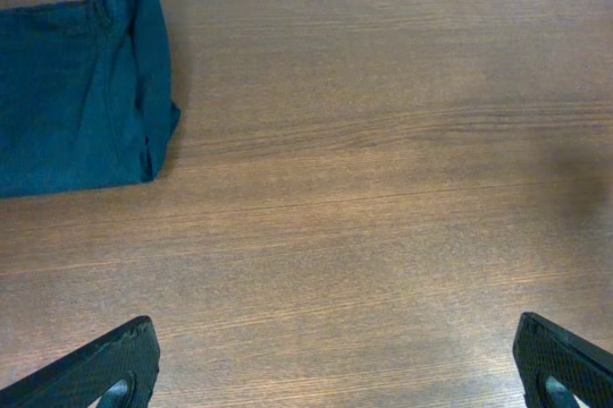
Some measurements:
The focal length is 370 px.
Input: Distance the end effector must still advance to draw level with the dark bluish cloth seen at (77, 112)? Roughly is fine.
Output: 11 in
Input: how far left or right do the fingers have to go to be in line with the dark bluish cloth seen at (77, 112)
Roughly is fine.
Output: 10 in left
